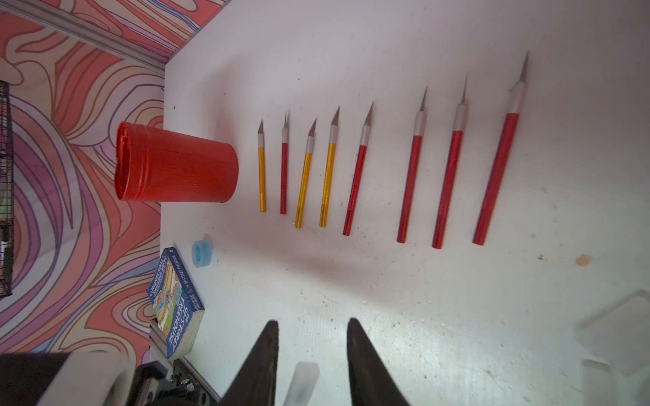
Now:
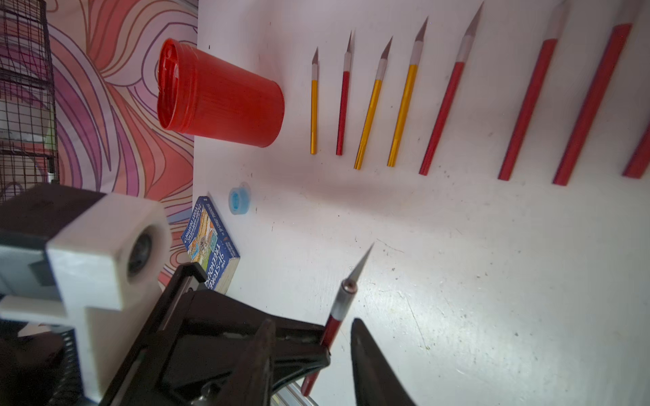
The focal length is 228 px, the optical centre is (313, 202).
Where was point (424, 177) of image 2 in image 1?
[347, 237]
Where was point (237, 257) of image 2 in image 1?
[201, 309]
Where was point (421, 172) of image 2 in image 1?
[345, 233]
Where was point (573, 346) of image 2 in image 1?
[462, 384]
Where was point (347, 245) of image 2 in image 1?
[294, 297]
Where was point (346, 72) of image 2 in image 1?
[285, 144]
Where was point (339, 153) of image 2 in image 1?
[283, 212]
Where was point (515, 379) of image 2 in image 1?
out of view
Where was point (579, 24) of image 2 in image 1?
[433, 127]
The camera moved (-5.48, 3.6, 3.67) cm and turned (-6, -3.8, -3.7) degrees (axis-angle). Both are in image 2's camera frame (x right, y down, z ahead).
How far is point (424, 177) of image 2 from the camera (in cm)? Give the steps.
Match in image 1: (347, 237)
Lens distortion: small
Without the rotation = (347, 237) rotated by (6, 3.8, 3.7) degrees = (361, 216)
Parallax in x = 361 − 424 = -63 px
Pixels from centre = 361 − 313 = 48 px
Depth = (focal length × move right − pixels from centre × move ahead) / parallax = (228 × (-5.48) − 48 × 3.67) / (-63) = (-1249.44 − 176.16) / (-63) = -1425.6 / (-63) = 22.6 cm
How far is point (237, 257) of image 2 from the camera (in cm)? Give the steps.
Match in image 1: (201, 309)
Lens distortion: small, but non-square pixels can throw off triangulation
Depth ≈ 46.9 cm
